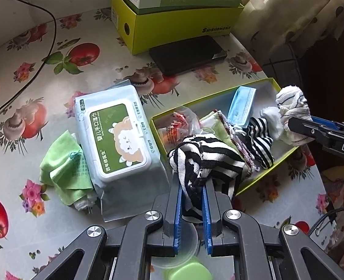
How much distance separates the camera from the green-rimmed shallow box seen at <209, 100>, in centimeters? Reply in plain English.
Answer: The z-distance from the camera to the green-rimmed shallow box seen at <209, 100> is 30.5 cm.
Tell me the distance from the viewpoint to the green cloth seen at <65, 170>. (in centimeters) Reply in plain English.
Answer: In this image, the depth of the green cloth seen at <65, 170> is roughly 21.4 cm.
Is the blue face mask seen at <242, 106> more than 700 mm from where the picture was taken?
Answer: No.
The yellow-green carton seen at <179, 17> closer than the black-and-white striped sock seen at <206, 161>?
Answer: No.
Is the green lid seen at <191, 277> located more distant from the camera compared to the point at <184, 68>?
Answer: No.
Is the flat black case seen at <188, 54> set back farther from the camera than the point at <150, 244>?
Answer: Yes.
